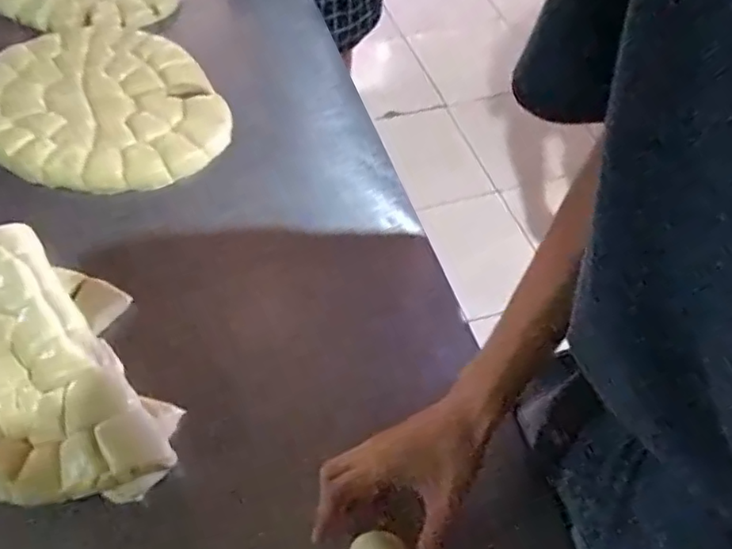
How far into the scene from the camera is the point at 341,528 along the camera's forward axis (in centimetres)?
46.9

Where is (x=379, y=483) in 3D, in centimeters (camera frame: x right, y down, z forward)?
(1.0, 16.3, 46.9)

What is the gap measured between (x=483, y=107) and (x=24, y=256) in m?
1.866

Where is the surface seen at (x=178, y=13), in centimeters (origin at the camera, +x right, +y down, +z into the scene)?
(-27.5, -38.1, 90.2)

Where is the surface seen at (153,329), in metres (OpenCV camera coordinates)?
(-0.223, 0.057, 0.620)

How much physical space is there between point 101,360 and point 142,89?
1.295 feet

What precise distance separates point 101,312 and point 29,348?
79mm

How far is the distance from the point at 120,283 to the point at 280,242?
0.595ft

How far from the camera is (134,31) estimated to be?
836 millimetres

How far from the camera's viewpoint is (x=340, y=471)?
1.552 feet

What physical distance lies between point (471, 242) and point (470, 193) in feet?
0.626

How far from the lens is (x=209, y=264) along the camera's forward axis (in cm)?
66.2

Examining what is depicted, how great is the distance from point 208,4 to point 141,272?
1.633 ft

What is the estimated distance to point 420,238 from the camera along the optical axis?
2.354ft

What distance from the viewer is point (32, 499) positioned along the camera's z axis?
48.1cm

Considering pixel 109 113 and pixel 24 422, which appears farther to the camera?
pixel 109 113

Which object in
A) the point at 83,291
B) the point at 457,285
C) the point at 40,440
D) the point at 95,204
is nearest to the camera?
the point at 40,440

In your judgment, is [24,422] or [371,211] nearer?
[24,422]

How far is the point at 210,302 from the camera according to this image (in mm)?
650

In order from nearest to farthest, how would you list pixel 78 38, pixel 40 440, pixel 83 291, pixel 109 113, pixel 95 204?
1. pixel 40 440
2. pixel 83 291
3. pixel 95 204
4. pixel 109 113
5. pixel 78 38

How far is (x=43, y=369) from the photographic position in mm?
523

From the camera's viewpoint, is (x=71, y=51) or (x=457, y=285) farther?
(x=457, y=285)

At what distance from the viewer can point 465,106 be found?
2177 mm
